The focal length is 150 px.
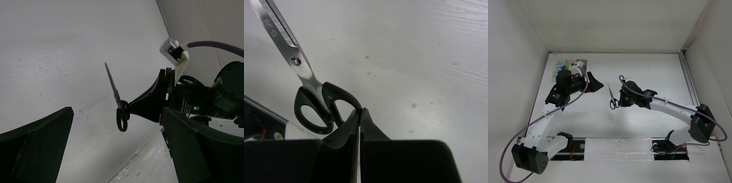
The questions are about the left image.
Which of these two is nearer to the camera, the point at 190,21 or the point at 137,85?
the point at 137,85

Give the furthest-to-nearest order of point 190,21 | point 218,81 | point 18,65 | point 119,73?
point 190,21 → point 119,73 → point 18,65 → point 218,81

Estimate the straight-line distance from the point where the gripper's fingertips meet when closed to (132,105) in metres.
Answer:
0.169

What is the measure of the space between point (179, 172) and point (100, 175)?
0.336 m

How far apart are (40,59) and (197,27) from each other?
0.696 metres

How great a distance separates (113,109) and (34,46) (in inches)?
10.18

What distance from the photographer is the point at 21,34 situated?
0.323 m

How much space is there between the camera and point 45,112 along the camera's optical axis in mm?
329

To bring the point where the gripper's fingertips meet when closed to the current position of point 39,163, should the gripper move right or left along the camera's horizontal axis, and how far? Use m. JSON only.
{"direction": "left", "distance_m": 0.045}

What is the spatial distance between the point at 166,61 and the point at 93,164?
1.699 ft

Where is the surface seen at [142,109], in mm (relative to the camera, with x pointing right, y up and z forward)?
(41, -31, 309)

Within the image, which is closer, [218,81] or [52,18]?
[218,81]

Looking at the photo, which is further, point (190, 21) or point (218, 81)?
point (190, 21)

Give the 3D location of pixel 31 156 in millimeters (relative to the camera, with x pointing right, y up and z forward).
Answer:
(-51, -35, 82)

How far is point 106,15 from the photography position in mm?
491

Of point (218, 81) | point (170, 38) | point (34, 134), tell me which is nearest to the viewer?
point (34, 134)

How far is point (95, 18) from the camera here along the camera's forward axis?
461mm

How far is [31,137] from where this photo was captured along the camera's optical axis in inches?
3.25

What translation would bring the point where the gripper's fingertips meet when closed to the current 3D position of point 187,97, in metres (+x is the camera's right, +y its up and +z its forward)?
(0.115, 0.010, 0.104)

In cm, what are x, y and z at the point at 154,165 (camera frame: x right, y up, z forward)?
(10.8, -24.9, 51.5)

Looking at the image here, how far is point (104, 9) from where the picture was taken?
1.613 ft

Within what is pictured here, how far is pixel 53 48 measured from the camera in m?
0.363

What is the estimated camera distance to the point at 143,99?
299 mm

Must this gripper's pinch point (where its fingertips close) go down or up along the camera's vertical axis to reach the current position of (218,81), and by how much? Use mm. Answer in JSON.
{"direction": "up", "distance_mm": 33}

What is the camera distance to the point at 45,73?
0.342m

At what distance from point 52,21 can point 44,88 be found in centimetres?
17.3

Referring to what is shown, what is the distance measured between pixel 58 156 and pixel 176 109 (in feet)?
0.687
